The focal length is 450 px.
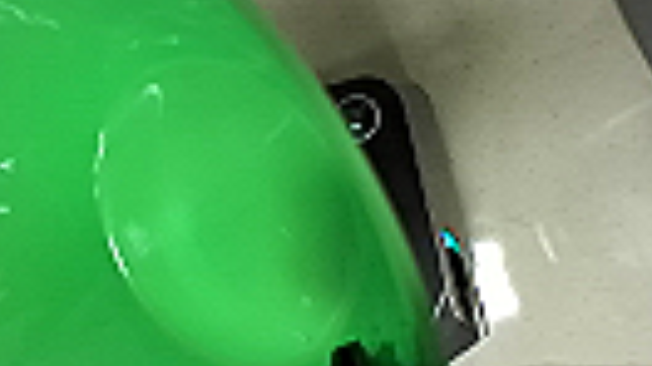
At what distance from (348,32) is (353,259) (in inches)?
28.32

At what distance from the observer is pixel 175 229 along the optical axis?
184 millimetres

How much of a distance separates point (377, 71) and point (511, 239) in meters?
0.36

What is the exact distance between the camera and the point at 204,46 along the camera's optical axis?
16.2 cm

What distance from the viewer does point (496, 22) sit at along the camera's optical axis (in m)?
0.74

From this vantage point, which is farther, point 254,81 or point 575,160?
point 575,160

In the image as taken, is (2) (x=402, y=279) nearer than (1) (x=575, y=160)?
Yes

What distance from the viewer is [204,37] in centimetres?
15.9

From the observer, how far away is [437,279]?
46.6cm

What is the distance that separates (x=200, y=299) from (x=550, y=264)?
674 mm

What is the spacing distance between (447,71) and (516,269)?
0.34 m

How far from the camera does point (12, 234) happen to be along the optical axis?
0.588ft

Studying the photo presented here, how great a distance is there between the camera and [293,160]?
0.556ft

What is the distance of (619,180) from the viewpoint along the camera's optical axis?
27.39 inches

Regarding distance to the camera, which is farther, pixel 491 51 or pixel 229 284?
pixel 491 51

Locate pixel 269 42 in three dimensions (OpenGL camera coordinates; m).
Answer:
(-0.016, 0.040, -0.124)

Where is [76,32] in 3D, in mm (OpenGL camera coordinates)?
(-95, 58, -164)

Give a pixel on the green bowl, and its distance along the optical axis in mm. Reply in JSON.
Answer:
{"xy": [121, 170], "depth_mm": 184}
